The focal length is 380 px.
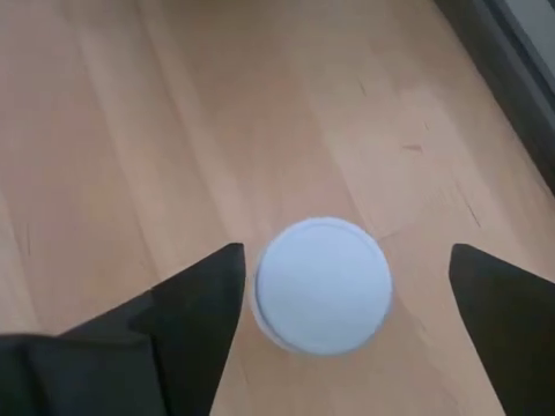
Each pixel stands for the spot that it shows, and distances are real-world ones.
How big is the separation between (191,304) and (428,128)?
15.9 cm

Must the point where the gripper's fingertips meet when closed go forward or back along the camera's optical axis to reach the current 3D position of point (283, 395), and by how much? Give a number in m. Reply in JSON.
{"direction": "forward", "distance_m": 0.042}

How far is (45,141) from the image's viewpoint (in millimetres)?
175

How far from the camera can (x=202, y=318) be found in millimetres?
82

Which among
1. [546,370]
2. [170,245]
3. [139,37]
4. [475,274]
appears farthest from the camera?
[139,37]

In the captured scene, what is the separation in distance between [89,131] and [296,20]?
0.392ft

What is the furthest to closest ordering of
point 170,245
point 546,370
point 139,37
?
point 139,37
point 170,245
point 546,370

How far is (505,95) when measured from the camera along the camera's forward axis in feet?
0.62

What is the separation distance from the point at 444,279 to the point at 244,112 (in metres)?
0.12

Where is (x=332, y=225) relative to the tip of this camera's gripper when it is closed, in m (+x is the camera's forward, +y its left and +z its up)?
(-0.009, 0.005, 0.014)

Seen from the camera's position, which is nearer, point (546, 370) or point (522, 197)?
point (546, 370)

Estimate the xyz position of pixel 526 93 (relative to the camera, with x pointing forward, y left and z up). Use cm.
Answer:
(18.1, -12.8, 5.9)

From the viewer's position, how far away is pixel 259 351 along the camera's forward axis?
15.4 centimetres

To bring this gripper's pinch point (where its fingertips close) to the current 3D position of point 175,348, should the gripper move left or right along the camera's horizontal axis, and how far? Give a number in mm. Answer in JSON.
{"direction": "left", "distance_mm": 39}

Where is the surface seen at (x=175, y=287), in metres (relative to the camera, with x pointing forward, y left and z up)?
(0.079, 0.021, -0.016)

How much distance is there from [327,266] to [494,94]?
0.17 metres

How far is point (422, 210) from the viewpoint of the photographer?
176 mm

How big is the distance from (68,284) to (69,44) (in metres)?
0.12

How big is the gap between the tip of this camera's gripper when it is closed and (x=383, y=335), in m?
0.07

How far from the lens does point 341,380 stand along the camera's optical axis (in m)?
0.15

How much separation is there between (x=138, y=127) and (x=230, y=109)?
44 millimetres

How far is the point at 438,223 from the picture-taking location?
0.571 feet

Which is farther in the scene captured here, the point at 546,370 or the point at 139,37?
the point at 139,37

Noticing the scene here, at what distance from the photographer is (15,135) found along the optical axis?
175 mm

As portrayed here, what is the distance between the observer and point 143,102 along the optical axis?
184 millimetres

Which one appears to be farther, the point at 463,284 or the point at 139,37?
the point at 139,37

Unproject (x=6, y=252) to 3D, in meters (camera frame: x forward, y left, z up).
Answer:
(0.161, 0.110, -0.018)
